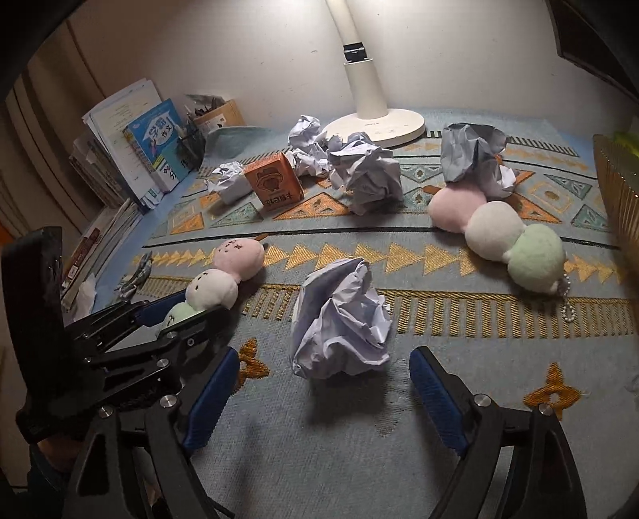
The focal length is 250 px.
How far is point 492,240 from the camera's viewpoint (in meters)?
0.126

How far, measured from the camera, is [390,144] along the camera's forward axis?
0.261 metres

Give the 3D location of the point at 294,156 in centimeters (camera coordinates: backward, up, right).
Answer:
(-24.1, 13.8, -3.0)

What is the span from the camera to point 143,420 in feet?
0.185

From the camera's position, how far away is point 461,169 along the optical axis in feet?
0.474

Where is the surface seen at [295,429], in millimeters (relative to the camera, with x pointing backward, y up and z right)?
(-121, -82, -15)

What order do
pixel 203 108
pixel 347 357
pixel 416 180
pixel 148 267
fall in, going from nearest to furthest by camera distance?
pixel 347 357
pixel 416 180
pixel 148 267
pixel 203 108

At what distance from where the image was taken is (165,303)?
0.557 feet

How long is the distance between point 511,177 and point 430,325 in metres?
0.146

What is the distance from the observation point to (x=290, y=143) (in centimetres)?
29.3

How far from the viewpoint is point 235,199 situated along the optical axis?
0.294 m

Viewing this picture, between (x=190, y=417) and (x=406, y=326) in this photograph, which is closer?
(x=190, y=417)

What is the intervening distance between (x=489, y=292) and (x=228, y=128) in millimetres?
489

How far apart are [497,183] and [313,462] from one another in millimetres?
219

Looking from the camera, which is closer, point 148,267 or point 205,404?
point 205,404

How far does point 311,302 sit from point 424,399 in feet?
0.219

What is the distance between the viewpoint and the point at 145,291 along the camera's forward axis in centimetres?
25.5

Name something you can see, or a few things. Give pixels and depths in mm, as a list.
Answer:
- crumpled paper ball [340,319]: 103 mm
- orange carton [274,186]: 231 mm
